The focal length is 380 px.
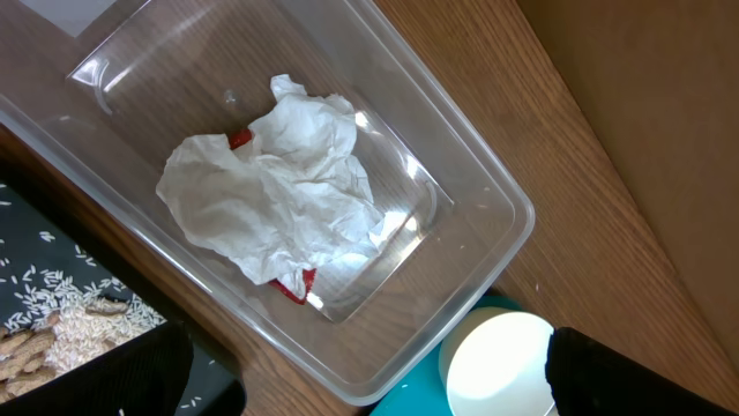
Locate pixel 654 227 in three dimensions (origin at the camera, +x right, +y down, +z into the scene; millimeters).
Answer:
(315, 20, 414)

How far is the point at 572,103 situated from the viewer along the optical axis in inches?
14.83

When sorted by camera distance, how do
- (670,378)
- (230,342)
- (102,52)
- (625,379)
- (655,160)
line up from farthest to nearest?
(670,378) > (655,160) > (230,342) > (102,52) > (625,379)

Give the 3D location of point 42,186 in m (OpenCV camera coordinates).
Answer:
(-0.243, -0.017, 0.273)

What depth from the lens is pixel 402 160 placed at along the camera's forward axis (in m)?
0.338

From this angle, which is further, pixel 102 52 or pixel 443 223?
pixel 443 223

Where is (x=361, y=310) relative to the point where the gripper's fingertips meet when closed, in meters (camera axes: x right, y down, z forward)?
(-0.008, 0.059, 0.248)

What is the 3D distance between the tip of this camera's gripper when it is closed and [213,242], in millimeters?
174

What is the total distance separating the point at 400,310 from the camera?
35.3 cm

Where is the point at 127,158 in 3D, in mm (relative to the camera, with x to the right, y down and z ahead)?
(-185, -38, 282)

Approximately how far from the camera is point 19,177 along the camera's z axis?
26.9 cm

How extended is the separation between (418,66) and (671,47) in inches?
7.95

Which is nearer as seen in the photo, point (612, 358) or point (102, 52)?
point (612, 358)

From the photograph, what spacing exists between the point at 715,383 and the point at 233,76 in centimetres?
66.1

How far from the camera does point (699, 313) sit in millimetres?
452

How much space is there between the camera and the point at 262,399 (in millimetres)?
330

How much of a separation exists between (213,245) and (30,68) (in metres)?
0.180

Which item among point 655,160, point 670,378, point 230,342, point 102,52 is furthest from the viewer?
point 670,378

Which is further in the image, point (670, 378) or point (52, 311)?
point (670, 378)

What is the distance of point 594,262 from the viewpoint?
405mm

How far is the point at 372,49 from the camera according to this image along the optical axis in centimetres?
25.9

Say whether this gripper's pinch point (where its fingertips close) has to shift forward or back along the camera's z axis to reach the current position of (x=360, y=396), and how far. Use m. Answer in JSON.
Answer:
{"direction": "forward", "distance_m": 0.148}

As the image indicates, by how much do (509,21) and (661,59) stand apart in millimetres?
128

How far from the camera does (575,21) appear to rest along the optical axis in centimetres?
32.5

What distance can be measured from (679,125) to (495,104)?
5.89 inches

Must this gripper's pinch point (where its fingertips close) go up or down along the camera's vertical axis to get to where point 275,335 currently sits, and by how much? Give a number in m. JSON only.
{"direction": "down", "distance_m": 0.045}

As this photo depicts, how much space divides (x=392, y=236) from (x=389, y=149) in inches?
3.08
